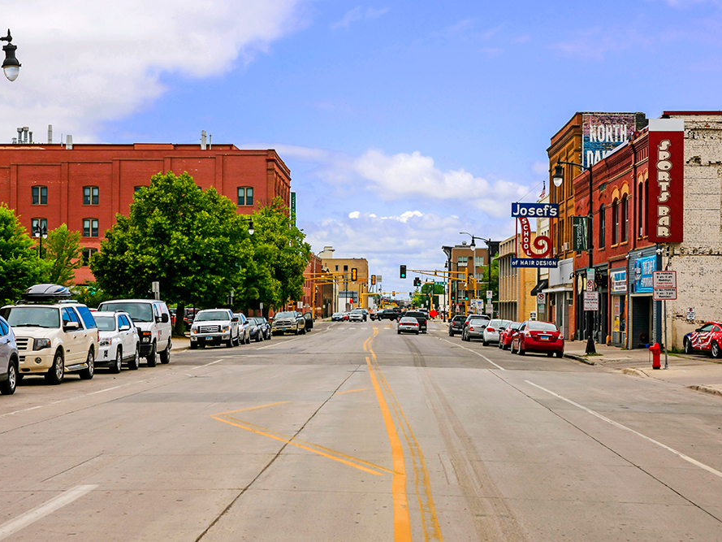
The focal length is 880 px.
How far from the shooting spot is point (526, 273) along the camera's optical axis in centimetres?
7714

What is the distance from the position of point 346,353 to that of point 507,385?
48.1 ft

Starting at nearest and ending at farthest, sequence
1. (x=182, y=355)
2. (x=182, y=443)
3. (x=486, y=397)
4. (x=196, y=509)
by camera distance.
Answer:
(x=196, y=509) < (x=182, y=443) < (x=486, y=397) < (x=182, y=355)

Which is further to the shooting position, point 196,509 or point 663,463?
point 663,463

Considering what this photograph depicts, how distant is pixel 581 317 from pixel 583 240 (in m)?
8.79

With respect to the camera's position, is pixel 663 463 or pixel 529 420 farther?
pixel 529 420

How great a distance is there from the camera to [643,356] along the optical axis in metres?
35.4

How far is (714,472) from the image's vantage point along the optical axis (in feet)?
32.9

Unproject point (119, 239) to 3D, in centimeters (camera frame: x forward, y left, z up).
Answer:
(5427, 1491, 196)

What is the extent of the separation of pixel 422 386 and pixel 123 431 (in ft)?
29.8

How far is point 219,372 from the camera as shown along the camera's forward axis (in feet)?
81.8

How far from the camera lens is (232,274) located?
57083 millimetres

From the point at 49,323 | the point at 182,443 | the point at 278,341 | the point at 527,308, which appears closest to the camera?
the point at 182,443

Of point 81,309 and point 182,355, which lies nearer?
point 81,309

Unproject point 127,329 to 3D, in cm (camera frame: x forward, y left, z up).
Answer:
(2631, 699, -175)

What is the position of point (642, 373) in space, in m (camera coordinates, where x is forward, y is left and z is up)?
(27.08, -8.64, -3.15)

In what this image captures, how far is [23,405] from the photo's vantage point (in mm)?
16234

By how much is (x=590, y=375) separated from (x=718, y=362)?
24.5 feet

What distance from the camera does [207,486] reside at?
844 cm

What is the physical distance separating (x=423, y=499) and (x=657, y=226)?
103 ft

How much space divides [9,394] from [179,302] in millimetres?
36368

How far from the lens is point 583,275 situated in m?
49.4

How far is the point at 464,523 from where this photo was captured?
7.11 meters
